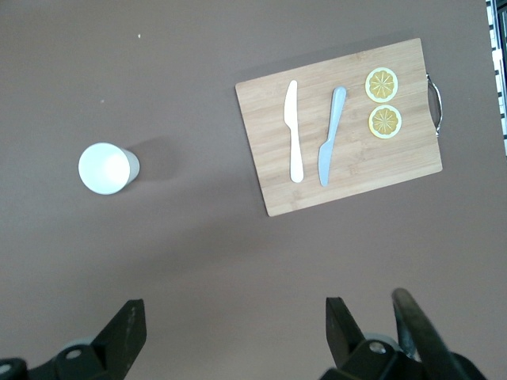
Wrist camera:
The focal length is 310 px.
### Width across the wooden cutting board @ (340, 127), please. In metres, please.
Probably around 0.322 metres.

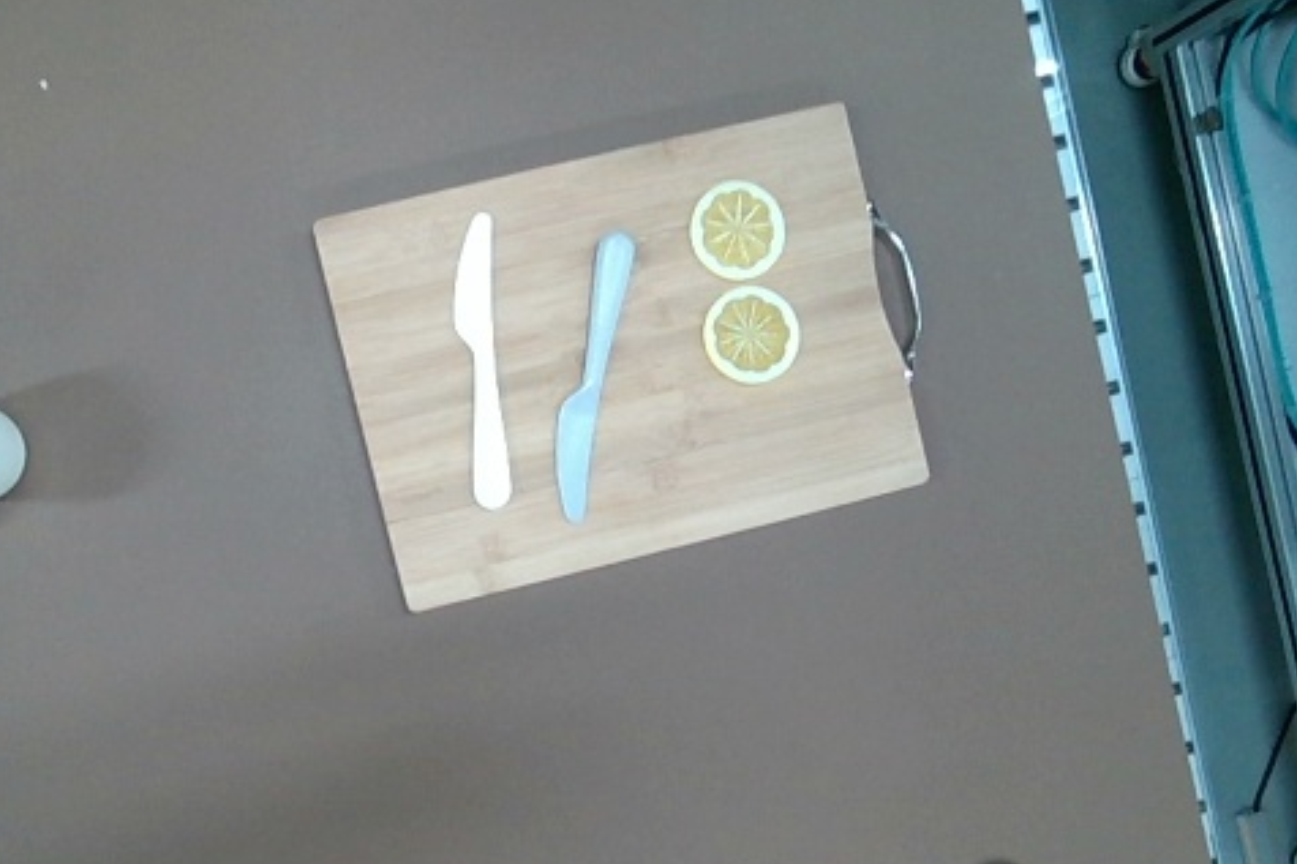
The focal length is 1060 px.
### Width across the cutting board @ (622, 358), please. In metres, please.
Probably around 0.321 metres.

